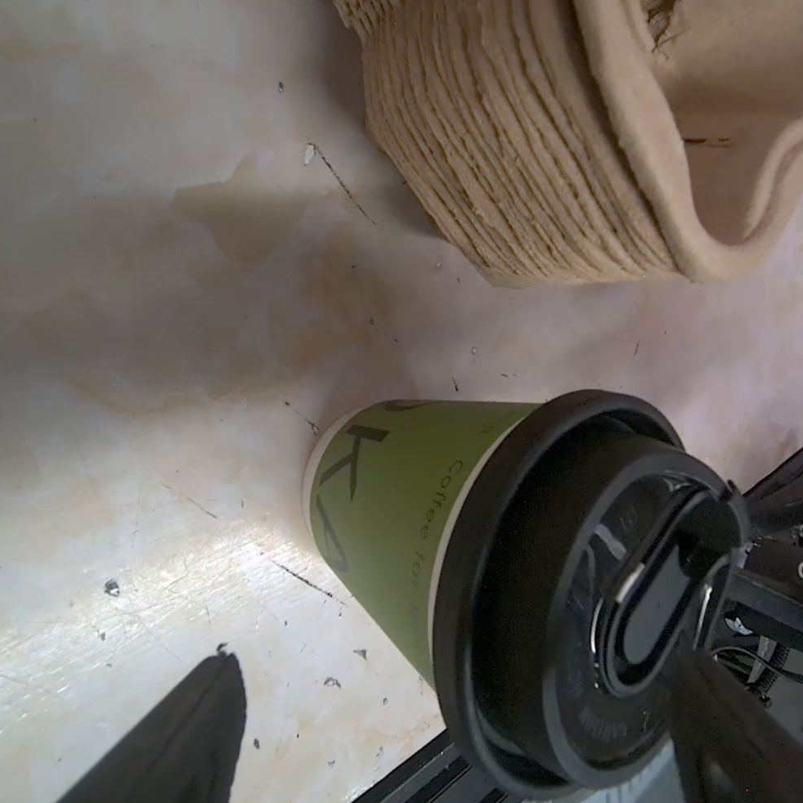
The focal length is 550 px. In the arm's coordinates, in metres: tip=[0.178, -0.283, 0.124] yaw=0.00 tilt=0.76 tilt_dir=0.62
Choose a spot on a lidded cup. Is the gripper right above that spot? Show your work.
Lidded cup: at (423, 520)
Spot straight below the gripper: (234, 524)
Gap right in the picture ≈ 0.015 m
Gap up in the picture ≈ 0.019 m
Picture right, in the arm's axes = (cos(yaw), sin(yaw)) = (cos(0.00), sin(0.00)) = (1.000, 0.000)
Picture up, in the arm's axes = (-sin(yaw), cos(yaw)) = (0.000, 1.000)
Move = gap right * picture right + gap up * picture up = 0.015 * (1.000, 0.000) + 0.019 * (0.000, 1.000) = (0.015, 0.019) m
Goal = tip + move = (0.178, -0.283) + (0.015, 0.019) = (0.193, -0.264) m
Length of the move = sqrt(0.015^2 + 0.019^2) = 0.024 m
Lined up (within 0.02 m)? 0.024 >= 0.02, so no
